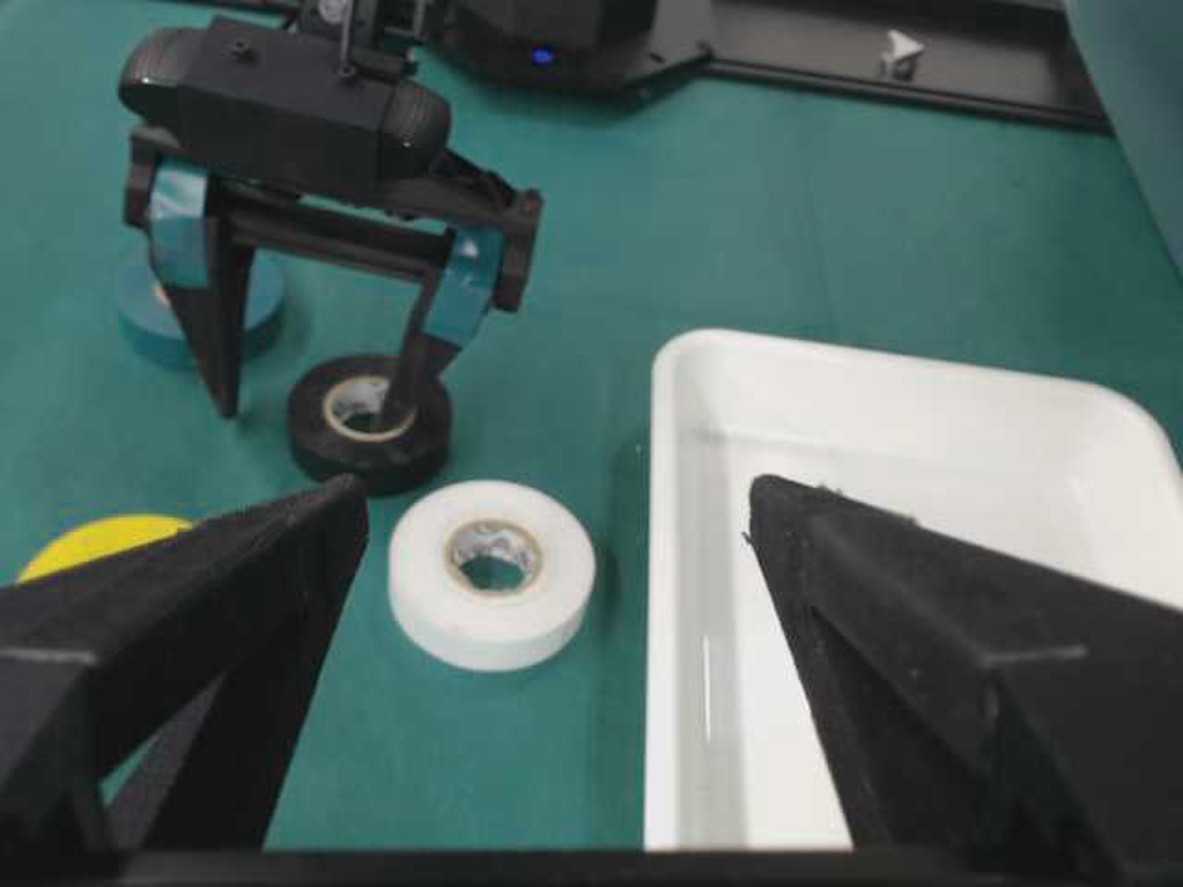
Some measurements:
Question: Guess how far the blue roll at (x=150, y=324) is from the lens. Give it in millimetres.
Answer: 503 millimetres.

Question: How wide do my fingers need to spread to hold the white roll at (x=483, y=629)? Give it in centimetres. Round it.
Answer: 7 centimetres.

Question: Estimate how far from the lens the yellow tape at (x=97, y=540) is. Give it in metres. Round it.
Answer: 0.42 metres.

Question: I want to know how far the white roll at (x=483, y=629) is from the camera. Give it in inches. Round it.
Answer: 17 inches.

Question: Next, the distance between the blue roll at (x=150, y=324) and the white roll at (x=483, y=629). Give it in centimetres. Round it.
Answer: 21 centimetres.

